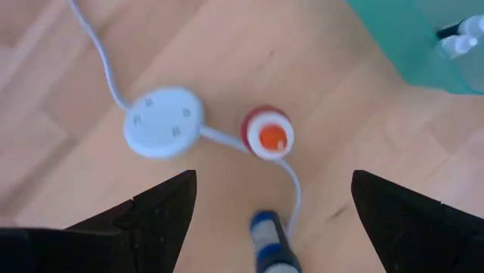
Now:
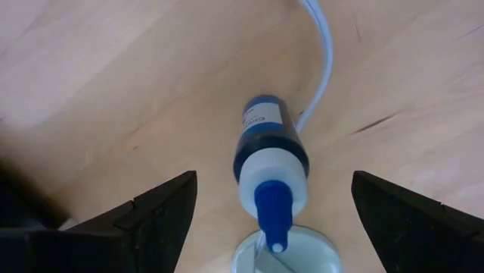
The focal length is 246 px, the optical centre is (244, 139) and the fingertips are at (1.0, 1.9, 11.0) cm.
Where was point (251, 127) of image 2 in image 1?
[260, 249]
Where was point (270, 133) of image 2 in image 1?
[274, 253]
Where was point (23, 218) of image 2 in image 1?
out of view
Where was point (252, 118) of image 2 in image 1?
[260, 238]
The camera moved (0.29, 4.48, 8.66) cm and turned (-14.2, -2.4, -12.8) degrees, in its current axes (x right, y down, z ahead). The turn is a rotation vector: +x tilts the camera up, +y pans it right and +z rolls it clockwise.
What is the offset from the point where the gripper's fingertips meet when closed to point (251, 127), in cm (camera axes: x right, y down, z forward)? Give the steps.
Same point in image 1: (260, 249)
Lens distortion: small
With the camera's turn undone = (260, 249) rotated by (14.2, 2.4, 12.8) degrees = (252, 184)
Parallax in y = 184 - 127 = 57 px
Pixels from centre = 184 - 139 = 45 px
Depth = (focal length * move down - pixels from centre * move ahead) / parallax = (246 * 4.48 - 45 * 8.66) / 57 = (1102.08 - 389.7) / 57 = 712.38 / 57 = 12.5 cm
Right of the camera = (x - centre x) * depth / focal length = (251 - 244) * 12.5 / 246 = 0.4 cm
Down from the camera = (y - centre y) * depth / focal length = (127 - 139) * 12.5 / 246 = -0.6 cm
Offset = (right, down, depth) - fingertips = (0.4, -0.6, 12.5) - (1.0, 1.9, 11.0) = (-0.6, -2.5, 1.5) cm
Between the fingers? no
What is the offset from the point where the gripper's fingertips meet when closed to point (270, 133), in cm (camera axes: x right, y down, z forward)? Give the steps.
Same point in image 1: (274, 253)
Lens distortion: small
With the camera's turn undone = (274, 253) rotated by (14.2, 2.4, 12.8) degrees = (264, 191)
Parallax in y = 191 - 133 = 58 px
Pixels from centre = 191 - 139 = 52 px
Depth = (focal length * move down - pixels from centre * move ahead) / parallax = (246 * 4.48 - 52 * 8.66) / 58 = (1102.08 - 450.32) / 58 = 651.76 / 58 = 11.2 cm
Right of the camera = (x - centre x) * depth / focal length = (270 - 244) * 11.2 / 246 = 1.2 cm
Down from the camera = (y - centre y) * depth / focal length = (133 - 139) * 11.2 / 246 = -0.3 cm
Offset = (right, down, depth) - fingertips = (1.2, -0.3, 11.2) - (1.0, 1.9, 11.0) = (0.2, -2.2, 0.2) cm
Between the fingers? no
